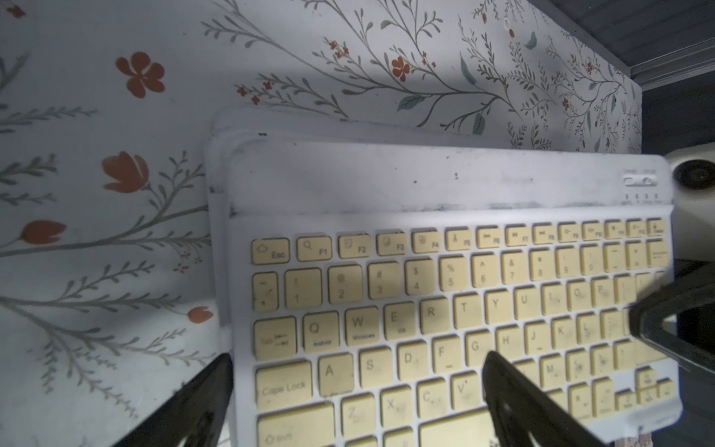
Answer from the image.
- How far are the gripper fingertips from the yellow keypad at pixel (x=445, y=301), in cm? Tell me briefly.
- Looks like 4.8 cm.
